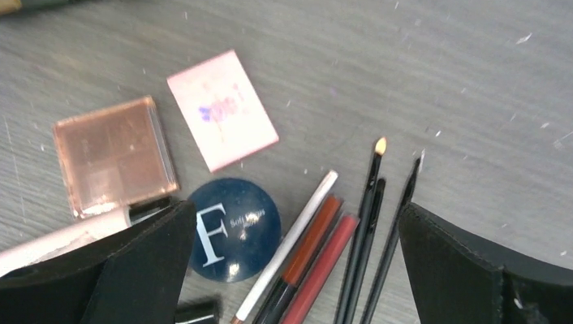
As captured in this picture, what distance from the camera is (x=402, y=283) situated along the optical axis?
235 millimetres

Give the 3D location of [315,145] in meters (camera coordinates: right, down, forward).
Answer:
(0.021, -0.012, 0.251)

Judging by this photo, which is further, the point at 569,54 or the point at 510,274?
the point at 569,54

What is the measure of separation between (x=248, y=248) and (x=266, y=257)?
1.2cm

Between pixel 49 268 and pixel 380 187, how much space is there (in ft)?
0.669

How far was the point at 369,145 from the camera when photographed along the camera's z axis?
0.829 feet

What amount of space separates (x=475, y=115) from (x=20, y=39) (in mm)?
338

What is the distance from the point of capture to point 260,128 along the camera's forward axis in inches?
9.53

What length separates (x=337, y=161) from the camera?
25.0 centimetres

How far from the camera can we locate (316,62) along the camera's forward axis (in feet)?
0.864

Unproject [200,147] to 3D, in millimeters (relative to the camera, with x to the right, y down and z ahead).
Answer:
(-57, -10, 238)

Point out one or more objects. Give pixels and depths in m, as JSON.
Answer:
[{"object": "black tube", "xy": [193, 316], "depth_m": 0.214}, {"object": "white pencil", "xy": [282, 252], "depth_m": 0.232}, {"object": "pinkish tube", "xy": [43, 246], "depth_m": 0.213}, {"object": "coppery pink compact", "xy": [114, 155], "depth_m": 0.238}, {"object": "pale pink square compact", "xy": [221, 107], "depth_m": 0.243}]

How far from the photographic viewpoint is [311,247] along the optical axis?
0.736 feet

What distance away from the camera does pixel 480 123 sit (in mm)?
259

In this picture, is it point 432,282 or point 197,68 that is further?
point 197,68

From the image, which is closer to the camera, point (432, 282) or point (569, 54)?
point (432, 282)

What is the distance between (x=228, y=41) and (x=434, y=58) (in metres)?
0.158

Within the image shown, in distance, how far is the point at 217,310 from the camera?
0.221 meters
